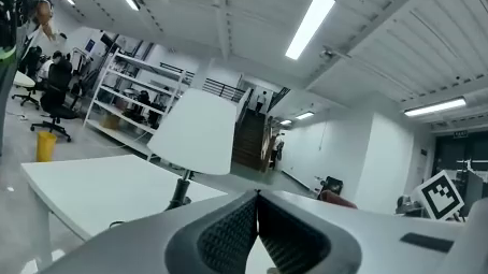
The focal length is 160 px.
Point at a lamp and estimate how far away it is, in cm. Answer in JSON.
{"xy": [195, 137], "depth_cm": 33.2}
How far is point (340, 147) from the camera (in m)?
3.433
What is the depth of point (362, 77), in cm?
266.6
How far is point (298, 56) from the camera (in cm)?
221.3
